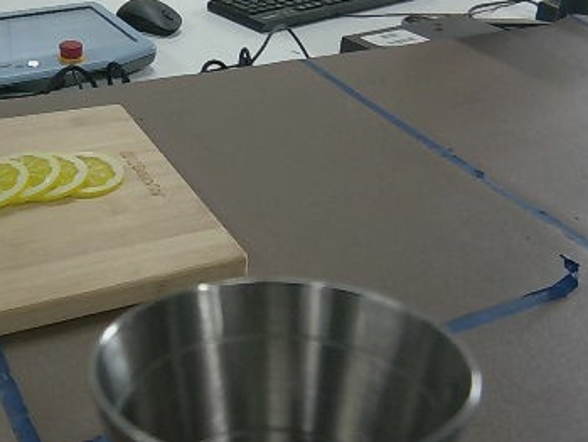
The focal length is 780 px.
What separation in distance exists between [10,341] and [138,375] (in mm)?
266

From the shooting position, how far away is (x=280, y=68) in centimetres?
79.4

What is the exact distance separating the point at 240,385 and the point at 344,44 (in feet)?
2.82

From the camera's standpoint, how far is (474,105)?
0.76 meters

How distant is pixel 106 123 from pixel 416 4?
2.979 ft

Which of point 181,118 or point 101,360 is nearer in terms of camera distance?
point 101,360

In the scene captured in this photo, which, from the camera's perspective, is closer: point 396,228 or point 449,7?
point 396,228

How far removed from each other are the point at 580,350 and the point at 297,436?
1.039 feet

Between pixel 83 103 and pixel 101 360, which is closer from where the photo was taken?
pixel 101 360

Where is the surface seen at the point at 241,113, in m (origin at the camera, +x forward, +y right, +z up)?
(0.691, -0.046, 0.095)

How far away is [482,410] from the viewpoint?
1.377 feet

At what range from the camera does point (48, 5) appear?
1196mm

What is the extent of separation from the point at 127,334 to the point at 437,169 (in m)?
0.49

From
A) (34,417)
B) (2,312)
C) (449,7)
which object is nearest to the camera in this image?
(34,417)

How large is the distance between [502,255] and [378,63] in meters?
0.35

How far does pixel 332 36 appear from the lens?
1200 millimetres

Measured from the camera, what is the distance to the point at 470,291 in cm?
50.7

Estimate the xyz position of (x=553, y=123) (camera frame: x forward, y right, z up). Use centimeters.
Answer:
(74.2, 23.4, 8.9)

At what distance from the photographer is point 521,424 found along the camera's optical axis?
0.41m

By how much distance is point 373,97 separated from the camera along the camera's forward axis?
754 mm

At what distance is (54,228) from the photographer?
18.79 inches

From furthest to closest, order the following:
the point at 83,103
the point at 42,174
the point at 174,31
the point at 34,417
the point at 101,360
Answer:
the point at 174,31 > the point at 83,103 > the point at 42,174 > the point at 34,417 > the point at 101,360

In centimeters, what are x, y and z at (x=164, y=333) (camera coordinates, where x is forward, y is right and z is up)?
(18.4, -3.0, -2.6)
